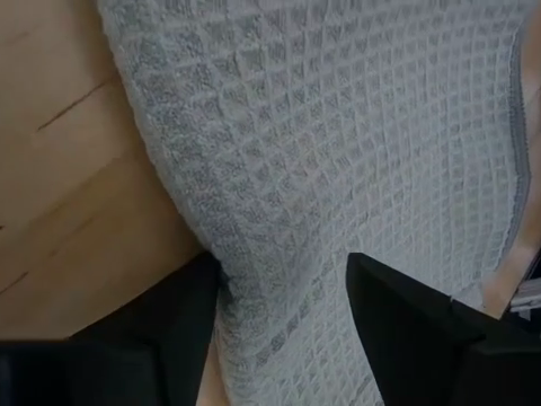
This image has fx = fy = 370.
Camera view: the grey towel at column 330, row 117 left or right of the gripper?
right
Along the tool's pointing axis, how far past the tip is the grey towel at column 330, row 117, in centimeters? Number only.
2.1
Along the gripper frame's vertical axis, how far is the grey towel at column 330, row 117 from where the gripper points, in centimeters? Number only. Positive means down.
-4.2
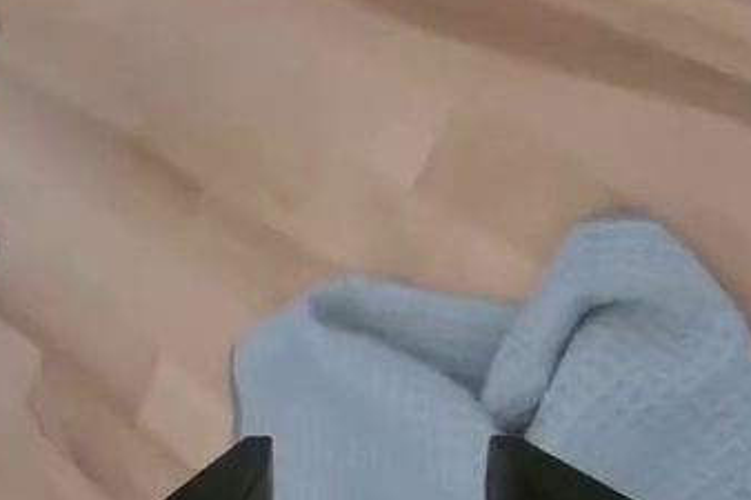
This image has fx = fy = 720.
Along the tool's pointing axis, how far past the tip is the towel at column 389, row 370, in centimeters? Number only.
17.4
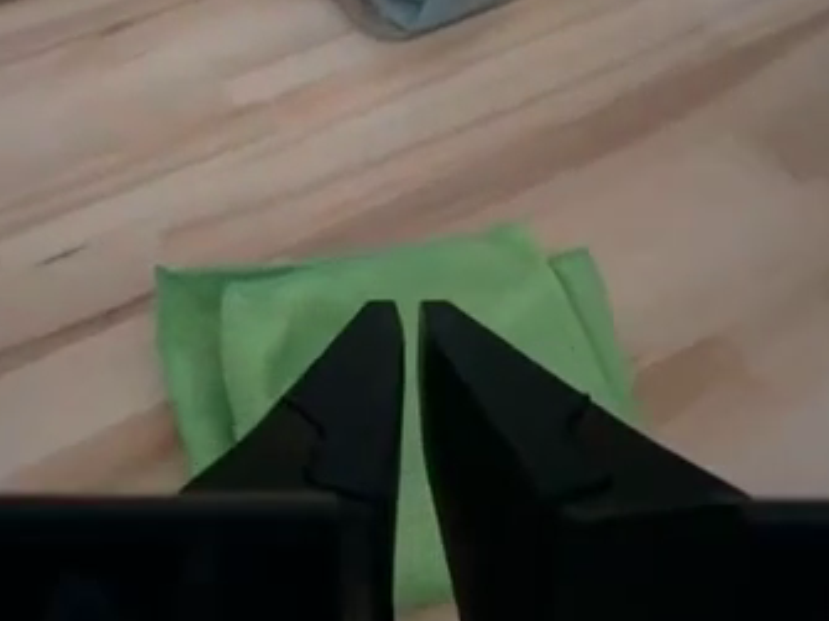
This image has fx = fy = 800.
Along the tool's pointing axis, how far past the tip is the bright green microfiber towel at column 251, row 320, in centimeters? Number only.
19.3
